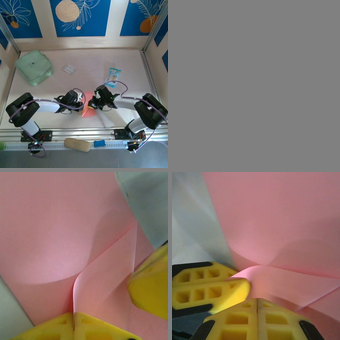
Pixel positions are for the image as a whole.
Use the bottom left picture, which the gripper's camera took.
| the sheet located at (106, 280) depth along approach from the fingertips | 24 mm |
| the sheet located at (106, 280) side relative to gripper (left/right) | right |
